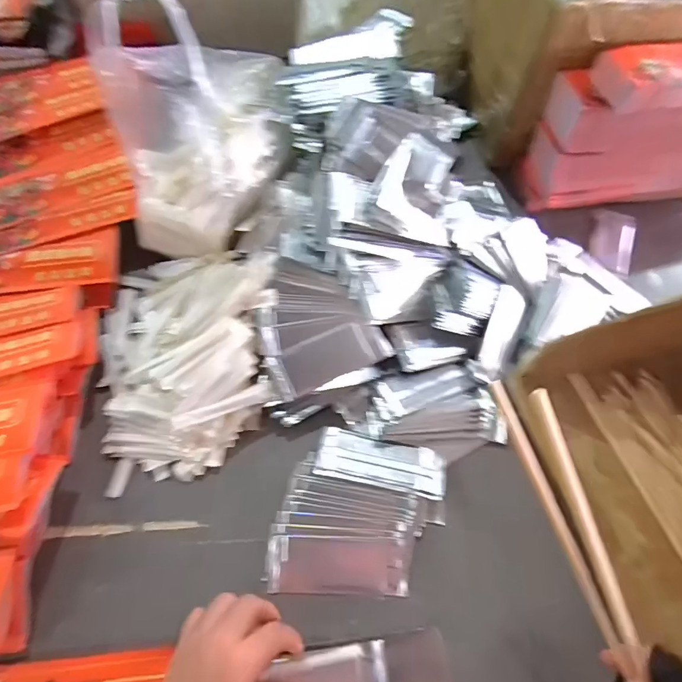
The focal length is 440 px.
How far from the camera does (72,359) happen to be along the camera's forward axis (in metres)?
0.46

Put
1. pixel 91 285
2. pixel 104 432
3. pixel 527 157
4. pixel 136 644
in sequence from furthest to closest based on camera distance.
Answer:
pixel 527 157, pixel 91 285, pixel 104 432, pixel 136 644

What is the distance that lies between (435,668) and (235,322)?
0.36m

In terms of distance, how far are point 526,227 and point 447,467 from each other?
29.6 cm

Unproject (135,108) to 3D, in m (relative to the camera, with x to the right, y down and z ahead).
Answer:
(-0.185, -0.209, 0.403)

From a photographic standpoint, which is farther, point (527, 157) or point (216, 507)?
point (527, 157)

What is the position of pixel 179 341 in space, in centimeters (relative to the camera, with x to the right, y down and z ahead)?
(-16.4, 0.1, 45.1)

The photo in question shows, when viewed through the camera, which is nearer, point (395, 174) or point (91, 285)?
point (395, 174)

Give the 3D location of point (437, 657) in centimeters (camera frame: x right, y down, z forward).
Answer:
(8.2, 27.1, 37.4)

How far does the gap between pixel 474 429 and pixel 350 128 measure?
0.34 m

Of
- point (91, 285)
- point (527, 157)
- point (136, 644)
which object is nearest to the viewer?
point (136, 644)

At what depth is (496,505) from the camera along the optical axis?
0.42 metres

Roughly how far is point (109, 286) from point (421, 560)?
1.491 feet

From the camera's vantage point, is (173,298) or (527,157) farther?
(527,157)

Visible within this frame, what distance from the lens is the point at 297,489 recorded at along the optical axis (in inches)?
16.64

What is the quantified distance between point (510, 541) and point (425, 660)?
0.419 ft

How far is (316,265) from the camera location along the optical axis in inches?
18.95

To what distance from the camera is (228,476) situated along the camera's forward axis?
451 millimetres

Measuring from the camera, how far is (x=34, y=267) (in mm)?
509

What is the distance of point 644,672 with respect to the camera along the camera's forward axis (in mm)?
286

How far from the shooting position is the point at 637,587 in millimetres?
383

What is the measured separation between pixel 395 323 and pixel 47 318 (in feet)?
1.21

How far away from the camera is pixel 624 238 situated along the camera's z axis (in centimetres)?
59.9
